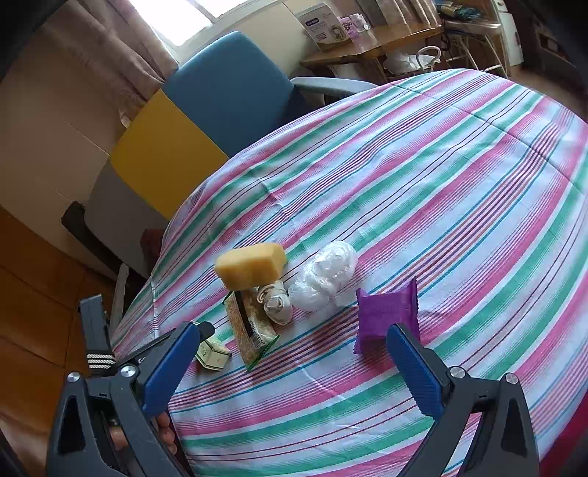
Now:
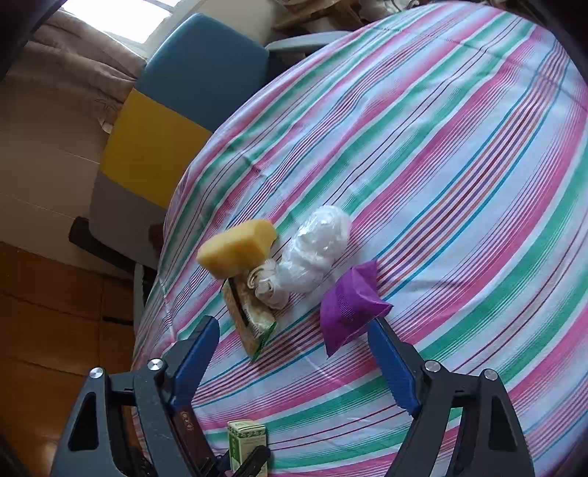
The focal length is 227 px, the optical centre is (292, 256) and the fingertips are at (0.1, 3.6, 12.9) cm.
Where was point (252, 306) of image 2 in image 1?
[257, 319]
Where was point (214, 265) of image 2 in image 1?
[230, 276]
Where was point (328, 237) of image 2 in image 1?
[339, 268]
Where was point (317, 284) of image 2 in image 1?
[322, 306]
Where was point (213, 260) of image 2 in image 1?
[231, 271]
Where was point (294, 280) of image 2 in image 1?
[306, 299]
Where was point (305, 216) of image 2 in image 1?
[316, 247]
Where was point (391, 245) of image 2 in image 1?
[389, 280]
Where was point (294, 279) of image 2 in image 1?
[306, 298]
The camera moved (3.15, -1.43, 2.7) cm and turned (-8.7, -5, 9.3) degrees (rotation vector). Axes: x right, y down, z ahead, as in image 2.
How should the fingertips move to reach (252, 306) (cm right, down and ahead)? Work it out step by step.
Match in image 1: (257, 319)
Lens distortion: small
Without the rotation = (257, 319) rotated by (8.7, 5, -9.3) degrees = (285, 286)
Parallax in x = 285 - 252 = 33 px
Pixels from centre = 285 - 292 = -7 px
Depth = (focal length * move right - pixels from centre * move ahead) / parallax = (227 * 3.15 - (-7) * 2.7) / 33 = (715.05 - (-18.9)) / 33 = 733.95 / 33 = 22.2 cm
Right of the camera: about -4.0 cm
Down from the camera: about 5.1 cm
From the fingertips = (right, down, depth) - fingertips = (-4.0, 5.1, 22.2) - (0.1, 3.6, 12.9) = (-4.1, 1.5, 9.3) cm
Between the fingers? no
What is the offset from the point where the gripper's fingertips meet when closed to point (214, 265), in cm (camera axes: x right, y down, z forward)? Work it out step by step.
Match in image 1: (230, 276)
Lens distortion: small
Without the rotation = (230, 276) rotated by (8.7, 5, -9.3) degrees = (252, 249)
Parallax in x = 252 - 214 = 38 px
Pixels from centre = 252 - 292 = -40 px
Depth = (focal length * move right - pixels from centre * move ahead) / parallax = (227 * 3.15 - (-40) * 2.7) / 38 = (715.05 - (-108)) / 38 = 823.05 / 38 = 21.7 cm
Right of the camera: about -7.8 cm
Down from the camera: about 0.9 cm
From the fingertips = (right, down, depth) - fingertips = (-7.8, 0.9, 21.7) - (0.1, 3.6, 12.9) = (-7.9, -2.7, 8.8) cm
Between the fingers? no
